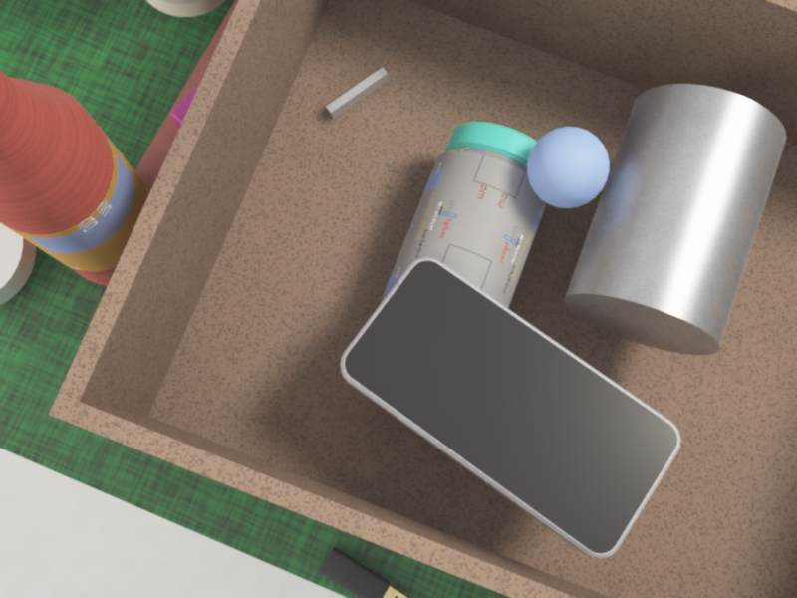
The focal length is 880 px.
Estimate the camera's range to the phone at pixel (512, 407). approximately 41.0 cm
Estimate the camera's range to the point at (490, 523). approximately 47.6 cm
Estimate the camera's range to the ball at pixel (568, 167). approximately 41.9 cm
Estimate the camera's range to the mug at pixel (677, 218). approximately 40.5 cm
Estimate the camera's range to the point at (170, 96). approximately 51.7 cm
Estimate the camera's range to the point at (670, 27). approximately 45.6 cm
